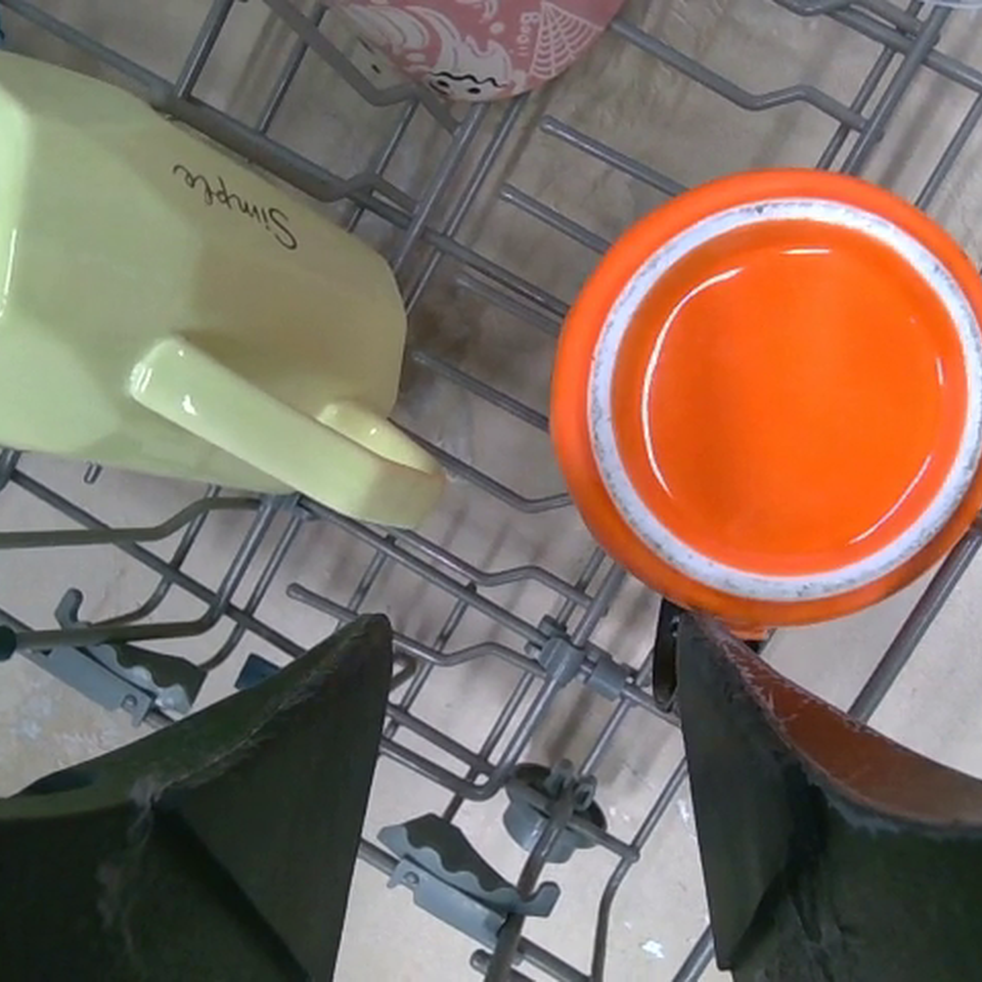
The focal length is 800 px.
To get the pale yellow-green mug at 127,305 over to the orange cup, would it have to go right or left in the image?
right
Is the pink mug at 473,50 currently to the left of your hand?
yes
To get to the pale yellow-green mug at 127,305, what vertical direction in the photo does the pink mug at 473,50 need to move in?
down
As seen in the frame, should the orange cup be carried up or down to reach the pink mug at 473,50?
up
